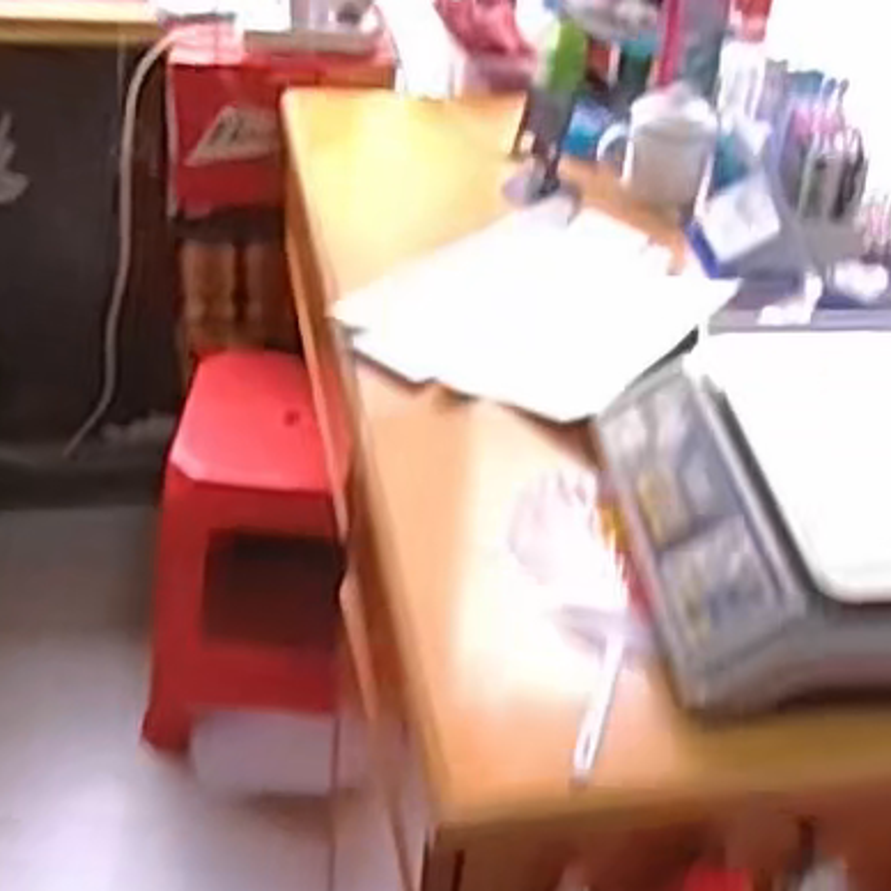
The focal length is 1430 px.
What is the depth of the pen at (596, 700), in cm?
99.6
